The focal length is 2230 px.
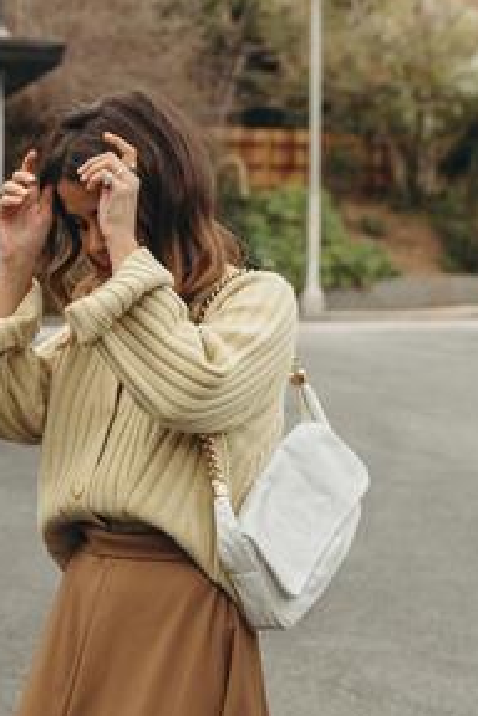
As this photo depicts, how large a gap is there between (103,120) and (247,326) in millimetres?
382

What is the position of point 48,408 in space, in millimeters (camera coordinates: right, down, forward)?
(-305, 82, 3581)

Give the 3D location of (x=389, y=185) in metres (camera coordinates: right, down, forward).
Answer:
(3.34, -3.83, 50.18)

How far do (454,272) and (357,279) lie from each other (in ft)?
13.5

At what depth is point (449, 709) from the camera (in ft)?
26.8

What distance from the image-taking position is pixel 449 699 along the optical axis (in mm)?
8359

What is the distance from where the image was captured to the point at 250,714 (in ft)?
11.2

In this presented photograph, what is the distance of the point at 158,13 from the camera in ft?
151

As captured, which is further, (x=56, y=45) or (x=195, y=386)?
(x=56, y=45)

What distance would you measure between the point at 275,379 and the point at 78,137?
1.56 ft

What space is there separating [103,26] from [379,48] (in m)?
8.95

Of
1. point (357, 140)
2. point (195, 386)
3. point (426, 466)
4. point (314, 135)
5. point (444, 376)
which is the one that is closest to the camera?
point (195, 386)

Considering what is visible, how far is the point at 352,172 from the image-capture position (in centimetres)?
4973

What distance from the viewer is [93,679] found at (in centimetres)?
338

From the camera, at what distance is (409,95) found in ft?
161

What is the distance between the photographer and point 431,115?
4959 cm

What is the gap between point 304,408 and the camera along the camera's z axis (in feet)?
12.1

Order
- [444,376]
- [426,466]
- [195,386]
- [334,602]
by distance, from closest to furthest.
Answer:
[195,386] → [334,602] → [426,466] → [444,376]

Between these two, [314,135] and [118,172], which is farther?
[314,135]

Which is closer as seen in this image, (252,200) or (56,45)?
(56,45)

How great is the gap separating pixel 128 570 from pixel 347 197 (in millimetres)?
46463

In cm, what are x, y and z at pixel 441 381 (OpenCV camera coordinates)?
(219, 26, 2428)

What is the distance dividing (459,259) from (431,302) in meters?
2.54
